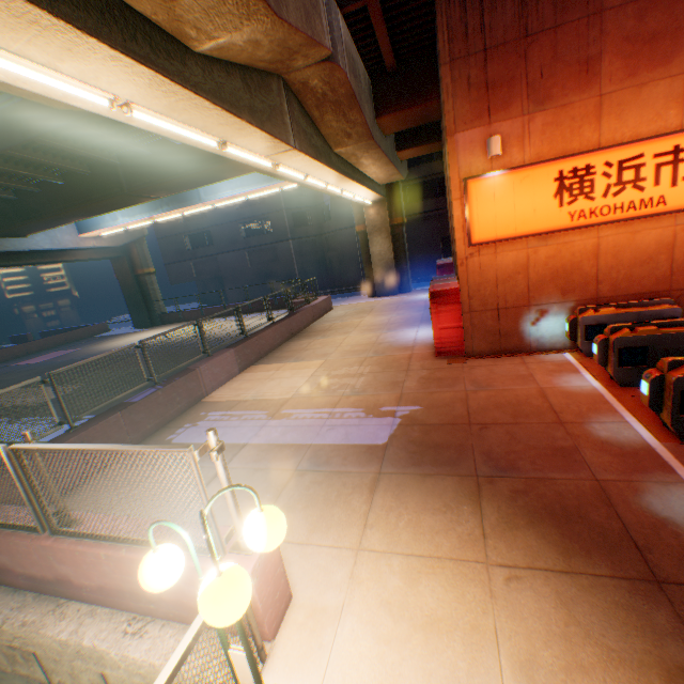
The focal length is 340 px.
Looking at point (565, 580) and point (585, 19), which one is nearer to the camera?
point (565, 580)

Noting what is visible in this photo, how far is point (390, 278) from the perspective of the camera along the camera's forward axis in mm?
23078

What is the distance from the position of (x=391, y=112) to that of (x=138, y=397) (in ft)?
39.0

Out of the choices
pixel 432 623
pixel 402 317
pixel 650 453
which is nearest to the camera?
pixel 432 623

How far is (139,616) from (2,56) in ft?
20.6

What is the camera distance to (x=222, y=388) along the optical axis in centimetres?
1099

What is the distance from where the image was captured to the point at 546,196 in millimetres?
8109

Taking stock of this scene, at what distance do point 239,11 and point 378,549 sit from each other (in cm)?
716

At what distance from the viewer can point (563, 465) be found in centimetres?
502

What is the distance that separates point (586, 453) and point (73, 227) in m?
30.1

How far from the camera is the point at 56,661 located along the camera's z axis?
437 centimetres

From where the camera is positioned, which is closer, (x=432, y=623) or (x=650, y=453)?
(x=432, y=623)

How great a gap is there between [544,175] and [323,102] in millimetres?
5947

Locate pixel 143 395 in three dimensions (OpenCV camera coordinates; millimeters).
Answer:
(-4955, 1349, 8547)

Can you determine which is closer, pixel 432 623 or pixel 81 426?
pixel 432 623

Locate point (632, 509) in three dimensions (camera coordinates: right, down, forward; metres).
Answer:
(3.49, 2.01, 4.12)

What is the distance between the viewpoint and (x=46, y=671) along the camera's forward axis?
15.0ft

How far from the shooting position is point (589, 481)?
15.2ft

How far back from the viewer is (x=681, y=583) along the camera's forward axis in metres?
3.25

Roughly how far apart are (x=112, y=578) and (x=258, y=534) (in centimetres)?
295

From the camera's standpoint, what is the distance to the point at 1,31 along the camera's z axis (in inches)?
133

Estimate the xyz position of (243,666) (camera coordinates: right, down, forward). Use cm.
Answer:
(-70, 229, 242)

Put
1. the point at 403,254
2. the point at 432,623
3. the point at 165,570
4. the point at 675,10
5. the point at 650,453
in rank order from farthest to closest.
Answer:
the point at 403,254 > the point at 675,10 > the point at 650,453 > the point at 432,623 > the point at 165,570
